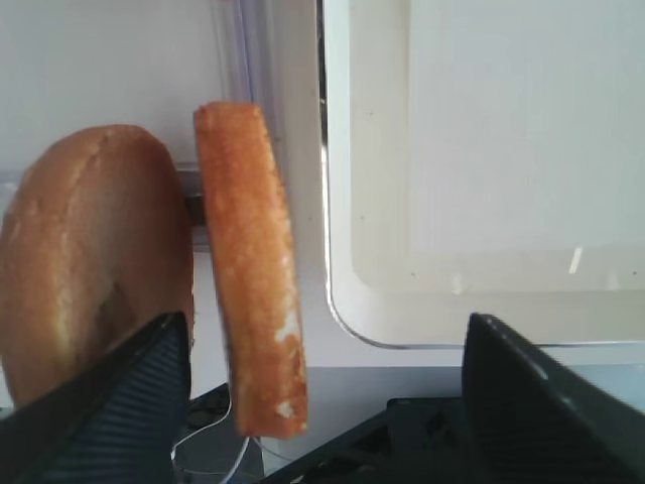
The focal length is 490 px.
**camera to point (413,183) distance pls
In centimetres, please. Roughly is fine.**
19 centimeters

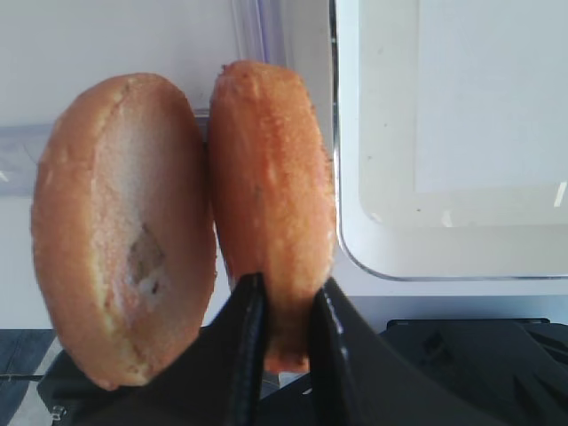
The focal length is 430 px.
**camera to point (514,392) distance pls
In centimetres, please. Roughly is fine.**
36 centimeters

